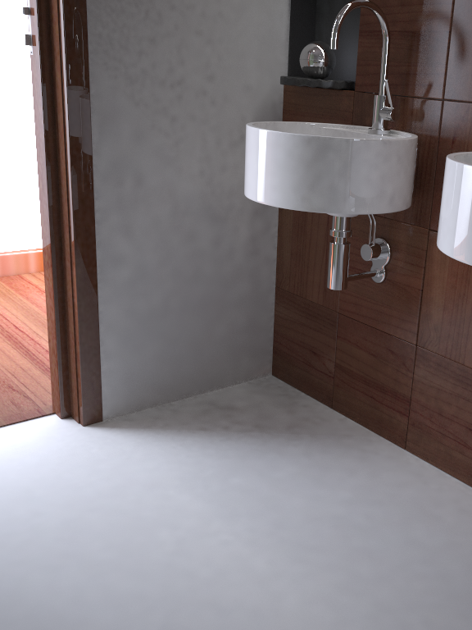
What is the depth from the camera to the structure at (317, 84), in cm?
207.7
